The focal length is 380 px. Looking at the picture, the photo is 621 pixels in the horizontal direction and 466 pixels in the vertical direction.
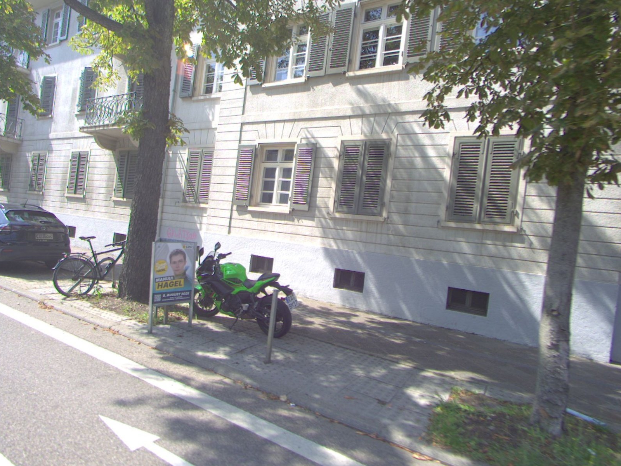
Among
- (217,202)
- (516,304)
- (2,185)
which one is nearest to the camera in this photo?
(516,304)

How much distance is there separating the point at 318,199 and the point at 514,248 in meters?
4.36

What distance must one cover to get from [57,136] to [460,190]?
16.6 m

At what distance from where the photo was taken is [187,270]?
5.58 metres

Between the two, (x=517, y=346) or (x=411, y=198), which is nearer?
(x=517, y=346)

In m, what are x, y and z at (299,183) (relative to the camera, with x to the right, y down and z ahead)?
(-0.31, -1.21, 9.81)

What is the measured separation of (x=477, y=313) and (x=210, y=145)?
8680mm

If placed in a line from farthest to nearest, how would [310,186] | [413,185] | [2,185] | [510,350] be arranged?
1. [2,185]
2. [310,186]
3. [413,185]
4. [510,350]

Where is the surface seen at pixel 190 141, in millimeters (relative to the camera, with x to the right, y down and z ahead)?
(-3900, -2864, 12297)

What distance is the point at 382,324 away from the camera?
25.0 ft

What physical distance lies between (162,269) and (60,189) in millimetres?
13822

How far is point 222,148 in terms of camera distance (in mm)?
11247

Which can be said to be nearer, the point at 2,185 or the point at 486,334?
the point at 486,334

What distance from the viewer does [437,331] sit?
24.9 ft

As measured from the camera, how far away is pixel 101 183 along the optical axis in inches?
569

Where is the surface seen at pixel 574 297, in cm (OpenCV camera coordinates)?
(241, 57, 364)

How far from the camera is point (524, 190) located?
7517mm

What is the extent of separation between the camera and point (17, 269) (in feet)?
28.9

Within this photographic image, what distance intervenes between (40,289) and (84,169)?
959 centimetres

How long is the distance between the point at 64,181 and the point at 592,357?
1820 centimetres

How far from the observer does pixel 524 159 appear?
3.69 metres

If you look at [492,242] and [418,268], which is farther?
[418,268]

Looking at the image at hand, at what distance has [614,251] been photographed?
6.84 metres
